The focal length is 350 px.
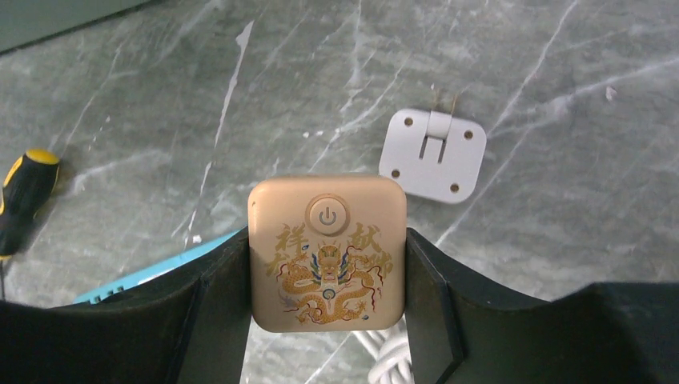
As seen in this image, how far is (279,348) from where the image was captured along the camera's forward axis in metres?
0.268

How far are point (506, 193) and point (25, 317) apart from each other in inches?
9.74

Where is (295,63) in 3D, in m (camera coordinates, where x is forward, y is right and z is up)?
(0.262, -0.038, 0.096)

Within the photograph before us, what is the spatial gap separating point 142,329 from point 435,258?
76 mm

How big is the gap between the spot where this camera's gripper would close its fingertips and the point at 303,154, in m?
0.124

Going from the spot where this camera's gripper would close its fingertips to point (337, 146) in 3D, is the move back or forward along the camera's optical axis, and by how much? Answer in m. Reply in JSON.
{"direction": "forward", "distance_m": 0.108}

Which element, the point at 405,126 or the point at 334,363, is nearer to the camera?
the point at 405,126

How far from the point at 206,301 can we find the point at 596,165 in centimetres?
25.0

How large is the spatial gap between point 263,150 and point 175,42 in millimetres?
116

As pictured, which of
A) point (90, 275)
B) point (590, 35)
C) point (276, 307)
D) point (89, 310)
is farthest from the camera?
point (90, 275)

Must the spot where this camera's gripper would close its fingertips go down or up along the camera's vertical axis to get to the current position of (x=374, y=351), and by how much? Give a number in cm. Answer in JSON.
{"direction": "down", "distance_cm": 10.0}

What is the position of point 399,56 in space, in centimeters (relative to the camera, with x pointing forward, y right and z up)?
(24.9, 3.8, 9.6)

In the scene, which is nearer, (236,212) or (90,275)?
(236,212)

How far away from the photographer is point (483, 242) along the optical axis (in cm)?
24.2

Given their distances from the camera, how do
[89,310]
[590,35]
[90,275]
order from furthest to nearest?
[90,275] → [590,35] → [89,310]

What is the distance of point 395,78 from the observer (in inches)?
9.84

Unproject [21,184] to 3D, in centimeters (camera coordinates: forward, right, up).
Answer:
(27.3, -25.8, 0.5)

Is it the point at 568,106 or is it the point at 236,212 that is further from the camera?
the point at 236,212

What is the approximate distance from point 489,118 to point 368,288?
17.1cm

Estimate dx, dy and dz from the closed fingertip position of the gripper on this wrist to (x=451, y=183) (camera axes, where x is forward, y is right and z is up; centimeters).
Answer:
(8.0, 7.5, 2.3)

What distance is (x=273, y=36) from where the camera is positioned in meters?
0.265

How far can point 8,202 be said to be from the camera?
276mm

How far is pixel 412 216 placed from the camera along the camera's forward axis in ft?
0.818

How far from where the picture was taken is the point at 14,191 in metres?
0.273

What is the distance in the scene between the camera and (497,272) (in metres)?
0.240

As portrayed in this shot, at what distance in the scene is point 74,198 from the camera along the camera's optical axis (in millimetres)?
297

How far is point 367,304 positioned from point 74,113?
31.5 cm
